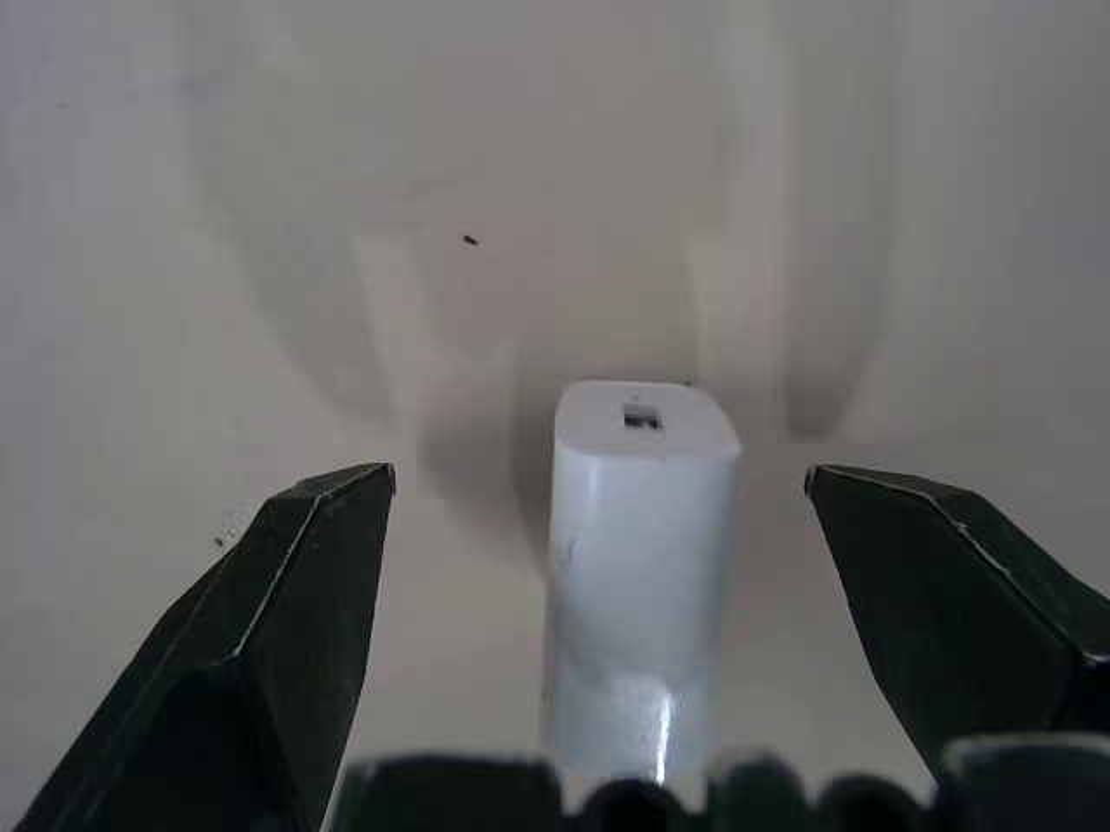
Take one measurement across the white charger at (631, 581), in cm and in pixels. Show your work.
True size ≈ 2.3 cm
Edges: (547, 578), (720, 586)
Size in pixels = √((720 − 547)² + (586 − 578)²) = 173 px
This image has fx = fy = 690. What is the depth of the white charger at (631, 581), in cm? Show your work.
Depth = focal length × true size / size in pixels = 690 × 2.3 / 173 = 9.2 cm
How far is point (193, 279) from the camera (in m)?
0.112
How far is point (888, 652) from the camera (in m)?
0.084
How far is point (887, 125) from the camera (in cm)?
10.2
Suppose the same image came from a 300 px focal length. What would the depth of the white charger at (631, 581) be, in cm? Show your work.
Depth = focal length × true size / size in pixels = 300 × 2.3 / 173 = 4.0 cm
